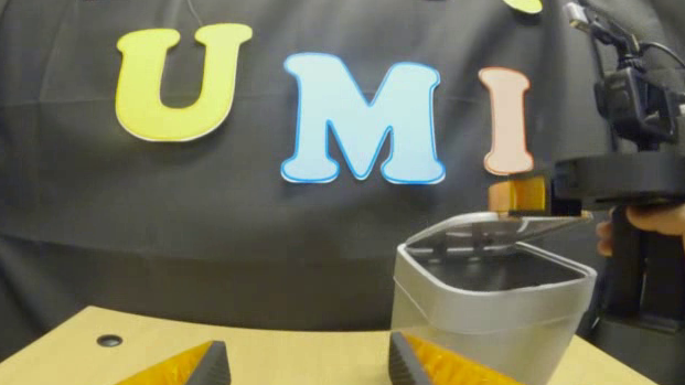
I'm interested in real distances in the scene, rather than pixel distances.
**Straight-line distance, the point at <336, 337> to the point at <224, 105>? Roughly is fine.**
727 millimetres

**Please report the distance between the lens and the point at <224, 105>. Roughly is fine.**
834 millimetres

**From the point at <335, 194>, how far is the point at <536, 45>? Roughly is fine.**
923 millimetres

